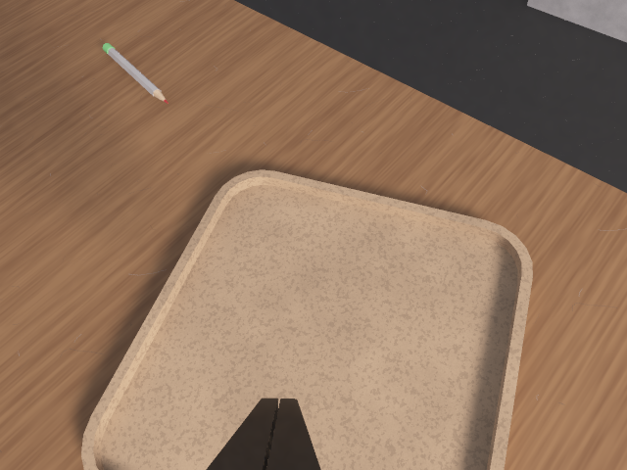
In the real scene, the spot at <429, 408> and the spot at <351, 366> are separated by 4.2 centimeters, point to point.
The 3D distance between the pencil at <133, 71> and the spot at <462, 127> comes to 24.8 centimeters.
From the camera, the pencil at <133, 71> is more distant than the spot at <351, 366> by 13.3 centimeters.
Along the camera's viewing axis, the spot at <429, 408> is 24.3 centimeters out.
